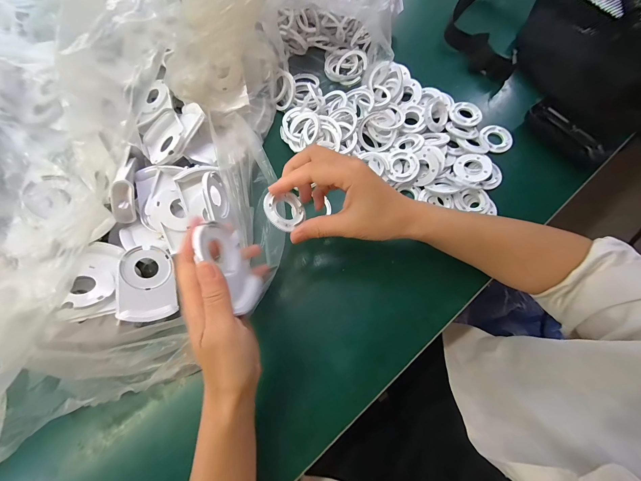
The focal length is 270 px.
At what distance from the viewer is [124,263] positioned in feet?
0.979

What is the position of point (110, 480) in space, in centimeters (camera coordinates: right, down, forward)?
(-20.6, 23.5, 26.7)

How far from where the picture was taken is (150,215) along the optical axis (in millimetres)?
321

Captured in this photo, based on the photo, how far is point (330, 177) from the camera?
237 mm

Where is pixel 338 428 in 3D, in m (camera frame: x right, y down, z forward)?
(0.018, 0.192, 0.278)

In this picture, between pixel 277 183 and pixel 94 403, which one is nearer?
pixel 277 183

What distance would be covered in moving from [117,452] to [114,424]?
2.6 cm

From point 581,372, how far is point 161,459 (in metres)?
0.392

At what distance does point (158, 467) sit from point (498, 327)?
40.76 inches

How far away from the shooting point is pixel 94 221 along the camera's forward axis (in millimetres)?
298

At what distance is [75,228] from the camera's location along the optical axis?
277mm

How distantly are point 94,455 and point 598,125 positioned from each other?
77.5cm

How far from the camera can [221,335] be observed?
195 millimetres

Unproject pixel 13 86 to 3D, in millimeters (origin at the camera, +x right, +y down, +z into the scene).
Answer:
(-404, -202, 357)

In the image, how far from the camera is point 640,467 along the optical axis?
0.168 metres

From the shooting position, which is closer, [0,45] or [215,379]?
[215,379]

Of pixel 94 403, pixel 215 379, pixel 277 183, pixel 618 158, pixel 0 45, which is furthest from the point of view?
pixel 618 158

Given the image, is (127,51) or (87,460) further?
(127,51)

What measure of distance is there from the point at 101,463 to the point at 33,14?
54.6 centimetres

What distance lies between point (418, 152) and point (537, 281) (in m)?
0.199

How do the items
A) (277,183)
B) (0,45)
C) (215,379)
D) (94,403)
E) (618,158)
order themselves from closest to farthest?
(215,379), (277,183), (94,403), (0,45), (618,158)

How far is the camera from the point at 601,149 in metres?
0.370

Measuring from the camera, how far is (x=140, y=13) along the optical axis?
0.911ft
